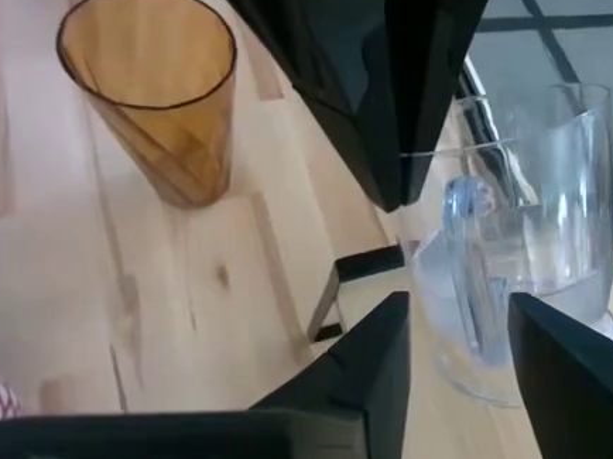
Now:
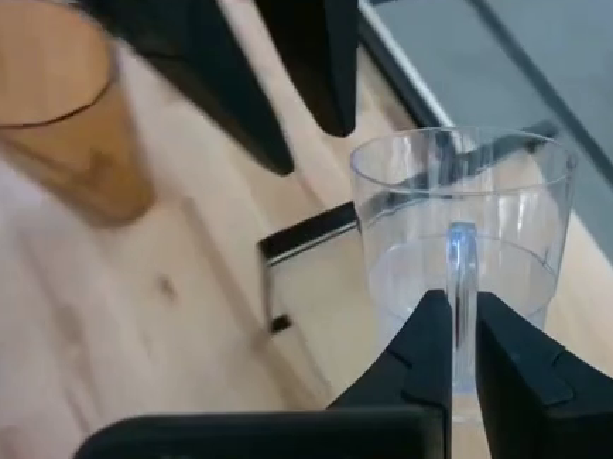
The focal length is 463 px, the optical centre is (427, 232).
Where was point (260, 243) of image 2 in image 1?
[336, 263]
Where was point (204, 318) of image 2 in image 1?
[251, 312]
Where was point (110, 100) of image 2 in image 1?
[219, 94]
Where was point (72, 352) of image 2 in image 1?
[126, 320]
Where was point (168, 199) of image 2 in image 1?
[240, 190]
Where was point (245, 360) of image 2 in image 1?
[281, 362]
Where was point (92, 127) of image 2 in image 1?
[198, 117]
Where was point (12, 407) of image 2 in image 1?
[64, 361]
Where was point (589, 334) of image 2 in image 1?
out of view
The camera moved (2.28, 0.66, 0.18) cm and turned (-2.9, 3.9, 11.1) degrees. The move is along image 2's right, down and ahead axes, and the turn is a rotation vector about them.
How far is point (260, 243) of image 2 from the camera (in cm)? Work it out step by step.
Same point in image 1: (336, 263)
Lens distortion: small
Corrected for the turn = (336, 263) rotated by (2.9, -3.9, -11.1) degrees = (309, 260)
Parallax in x = 309 − 260 = 49 px
Pixels from centre = 309 − 427 = -118 px
Depth = (focal length × move right − pixels from centre × move ahead) ÷ parallax = (463 × 2.28 − (-118) × 0.18) ÷ 49 = (1055.64 − (-21.24)) ÷ 49 = 1076.88 ÷ 49 = 22.0 cm
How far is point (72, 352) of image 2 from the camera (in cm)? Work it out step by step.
Same point in image 1: (126, 320)
Lens distortion: small
Corrected for the turn = (126, 320) rotated by (2.9, -3.9, -11.1) degrees = (105, 361)
Parallax in x = 105 − 72 = 33 px
Pixels from centre = 105 − 427 = -322 px
Depth = (focal length × move right − pixels from centre × move ahead) ÷ parallax = (463 × 2.28 − (-322) × 0.18) ÷ 33 = (1055.64 − (-57.96)) ÷ 33 = 1113.6 ÷ 33 = 33.7 cm
